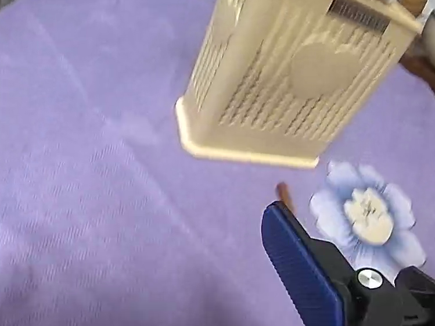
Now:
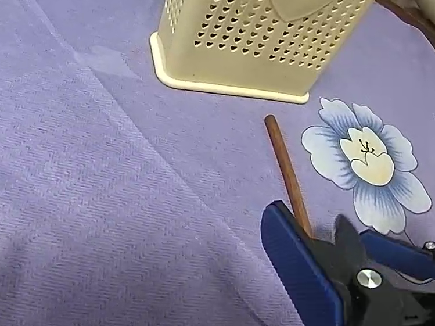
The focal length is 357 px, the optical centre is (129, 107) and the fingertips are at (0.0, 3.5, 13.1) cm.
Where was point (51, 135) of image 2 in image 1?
[87, 201]
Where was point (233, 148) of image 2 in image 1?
[249, 215]
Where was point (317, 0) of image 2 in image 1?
[333, 81]
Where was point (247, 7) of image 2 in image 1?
[269, 88]
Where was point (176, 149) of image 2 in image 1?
[199, 216]
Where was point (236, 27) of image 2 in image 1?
[257, 106]
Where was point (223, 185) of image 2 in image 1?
[240, 249]
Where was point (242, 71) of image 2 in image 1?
[260, 143]
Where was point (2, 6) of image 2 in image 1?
[35, 65]
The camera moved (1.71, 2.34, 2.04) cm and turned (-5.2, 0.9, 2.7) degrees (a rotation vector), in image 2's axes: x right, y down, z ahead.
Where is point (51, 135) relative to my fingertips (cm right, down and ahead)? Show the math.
Same point in image 1: (87, 201)
Lens distortion: small
Corrected for the turn = (87, 201) rotated by (5.2, -0.9, -2.7) degrees = (86, 169)
Shift in x = 86 − 51 = 35 px
Pixels from centre = 86 − 129 = -43 px
Depth = (focal length × move right − pixels from centre × move ahead) / shift = (357 × 1.71 − (-43) × 2.04) / 35 = (610.47 − (-87.72)) / 35 = 698.19 / 35 = 19.9 cm
Right of the camera = (x − centre x) × depth / focal length = (51 − 129) × 19.9 / 357 = -4.3 cm
Down from the camera = (y − centre y) × depth / focal length = (135 − 107) × 19.9 / 357 = 1.6 cm
Offset = (right, down, depth) − fingertips = (-4.3, 1.6, 19.9) − (0.0, 3.5, 13.1) = (-4.3, -1.9, 6.8) cm
If I closed now, would that point be between the fingertips? no
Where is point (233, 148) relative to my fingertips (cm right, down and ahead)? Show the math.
Same point in image 1: (249, 215)
Lens distortion: too large to triangulate
Depth by eye ≈ 21.9 cm
Right of the camera ≈ 6.6 cm
Down from the camera ≈ 2.6 cm
Offset = (right, down, depth) − fingertips = (6.6, 2.6, 21.9) − (0.0, 3.5, 13.1) = (6.6, -0.9, 8.8) cm
If I closed now, would that point be between the fingertips? no
